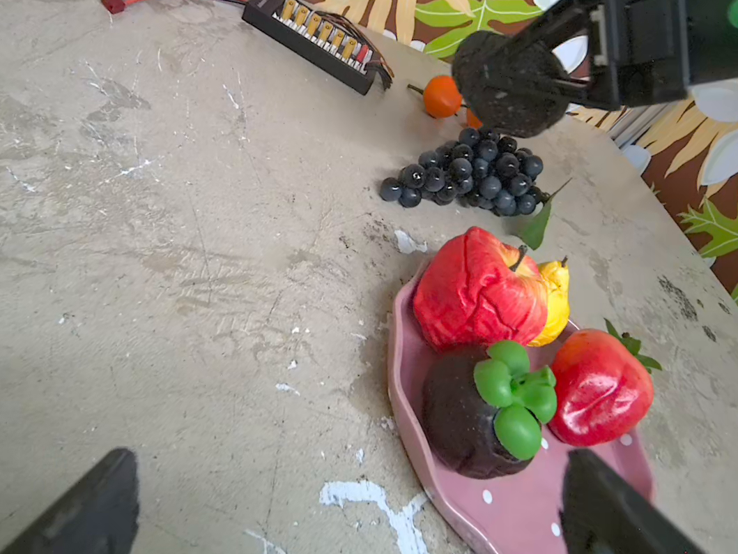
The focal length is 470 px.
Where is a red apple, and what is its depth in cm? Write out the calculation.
Pixel: (481, 302)
Opposite edges: (415, 293), (542, 280)
Size in pixels = sqrt((542 - 415)**2 + (293 - 280)**2) = 128 px
Physical size ~ 7.2 cm
Depth = focal length * physical size / size in pixels = 470 * 7.2 / 128 = 26.4 cm
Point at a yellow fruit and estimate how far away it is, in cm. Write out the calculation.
Pixel: (560, 308)
Opposite edges: (547, 344), (558, 261)
Size in pixels = sqrt((558 - 547)**2 + (344 - 261)**2) = 84 px
Physical size ~ 5.3 cm
Depth = focal length * physical size / size in pixels = 470 * 5.3 / 84 = 29.7 cm
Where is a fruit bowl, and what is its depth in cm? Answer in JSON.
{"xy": [500, 511], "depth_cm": 24.7}
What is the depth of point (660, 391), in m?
0.406
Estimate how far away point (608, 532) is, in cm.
8.0
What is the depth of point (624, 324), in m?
0.447
